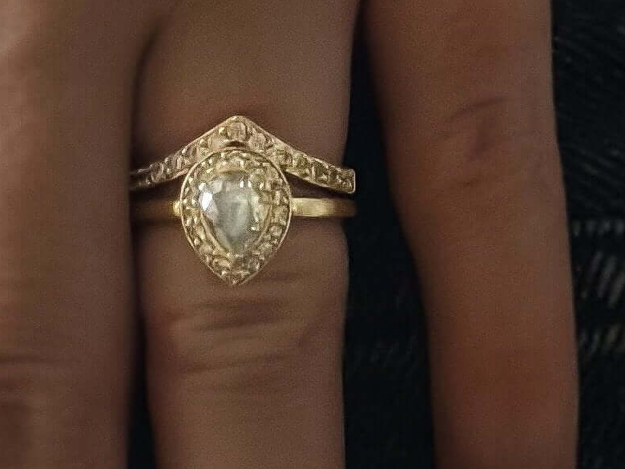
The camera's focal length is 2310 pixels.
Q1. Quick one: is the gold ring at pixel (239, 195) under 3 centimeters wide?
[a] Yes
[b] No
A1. [a]

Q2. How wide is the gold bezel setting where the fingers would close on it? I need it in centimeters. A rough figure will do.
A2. 1 centimeter.

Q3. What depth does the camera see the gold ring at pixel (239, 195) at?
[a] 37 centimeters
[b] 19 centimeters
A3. [b]

